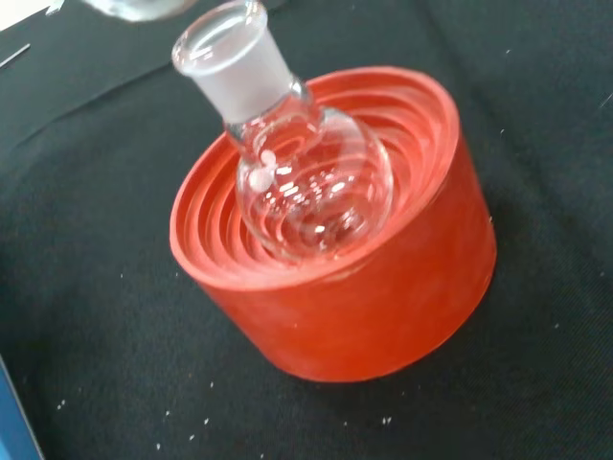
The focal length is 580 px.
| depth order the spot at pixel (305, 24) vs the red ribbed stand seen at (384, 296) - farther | the spot at pixel (305, 24) |
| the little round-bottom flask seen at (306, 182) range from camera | 171 millimeters |
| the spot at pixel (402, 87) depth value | 186 millimeters |
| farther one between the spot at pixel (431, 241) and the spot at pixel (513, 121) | the spot at pixel (513, 121) |
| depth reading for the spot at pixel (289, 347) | 171 millimeters |
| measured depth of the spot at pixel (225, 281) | 157 millimeters |
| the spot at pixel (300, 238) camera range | 174 millimeters |
